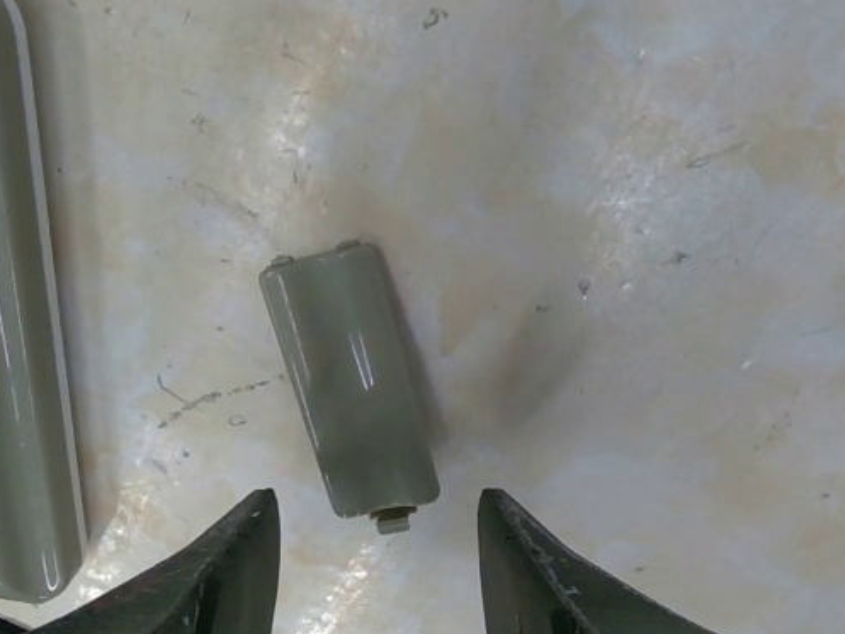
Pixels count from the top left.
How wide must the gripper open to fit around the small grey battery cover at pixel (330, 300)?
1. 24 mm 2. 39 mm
1
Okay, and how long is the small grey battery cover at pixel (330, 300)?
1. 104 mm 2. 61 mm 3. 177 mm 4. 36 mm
2
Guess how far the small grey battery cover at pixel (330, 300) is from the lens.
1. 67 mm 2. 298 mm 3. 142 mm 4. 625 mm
3
